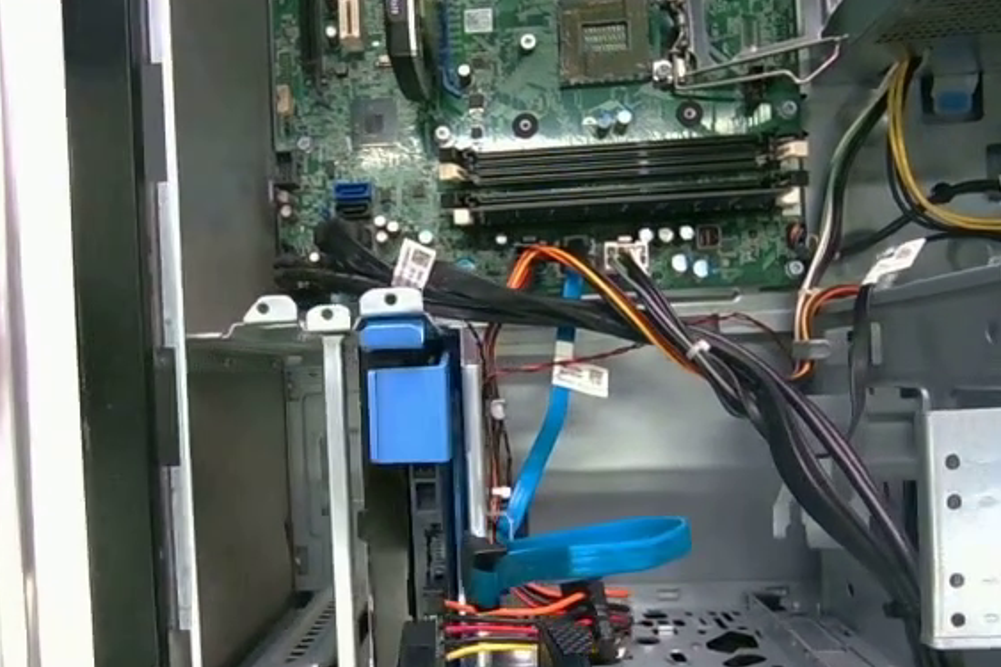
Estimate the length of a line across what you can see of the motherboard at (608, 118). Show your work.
Actual size ≈ 24.4 cm
Edges: (276, 118), (800, 118)
Size in the image = 800 - 276 = 524 px
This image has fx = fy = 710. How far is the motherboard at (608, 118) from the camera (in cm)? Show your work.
Distance from the camera = focal length × actual size / size in the image = 710 × 24.4 / 524 = 33.1 cm
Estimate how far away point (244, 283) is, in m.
0.285
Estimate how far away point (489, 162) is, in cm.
32.2
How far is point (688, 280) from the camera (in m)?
0.322
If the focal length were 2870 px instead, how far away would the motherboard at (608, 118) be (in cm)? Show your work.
Distance from the camera = focal length × actual size / size in the image = 2870 × 24.4 / 524 = 133.6 cm
